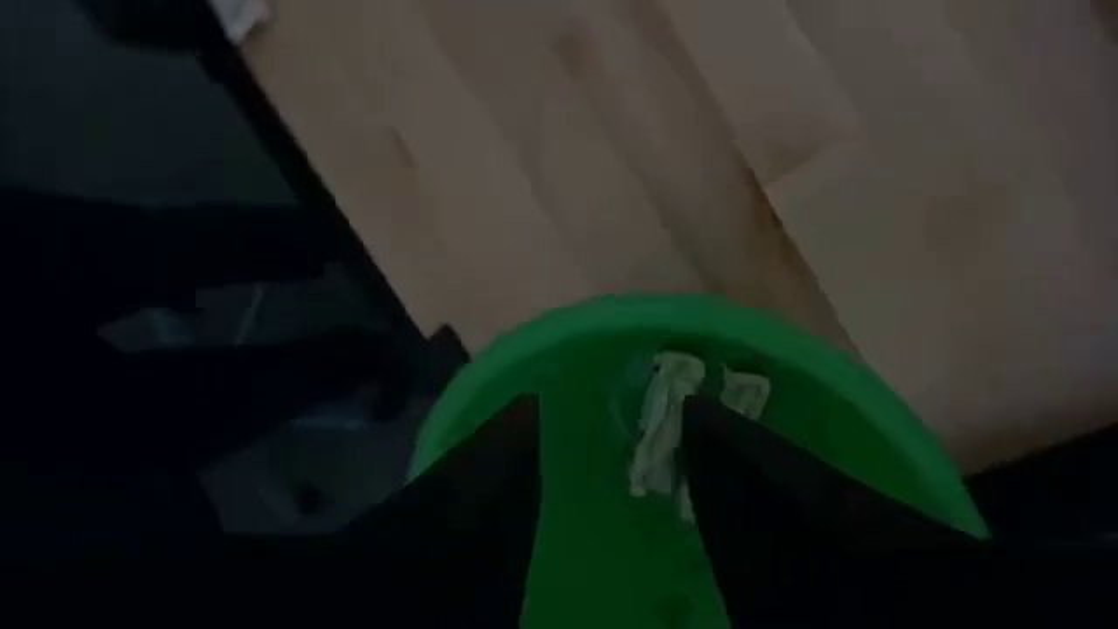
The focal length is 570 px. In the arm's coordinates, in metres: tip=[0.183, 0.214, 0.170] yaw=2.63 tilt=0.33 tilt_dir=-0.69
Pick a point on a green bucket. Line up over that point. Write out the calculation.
Green bucket: at (619, 573)
Spot straight below the gripper: (660, 339)
Error right in the image ≈ -0.021 m
Error up in the image ≈ -0.132 m
Image right, in the arm's axes = (cos(yaw), sin(yaw)) = (cos(2.63), sin(2.63)) = (-0.872, 0.490)
Image up, in the arm's axes = (-sin(yaw), cos(yaw)) = (-0.490, -0.872)
Move = error right * image right + error up * image up = -0.021 * (-0.872, 0.490) + (-0.132) * (-0.490, -0.872) = (0.083, 0.105) m
Target = tip + move = (0.183, 0.214) + (0.083, 0.105) = (0.266, 0.319) m
Length of the move = sqrt(0.083^2 + 0.105^2) = 0.134 m
Lined up before moving (within 0.02 m)? 0.134 >= 0.02, so no
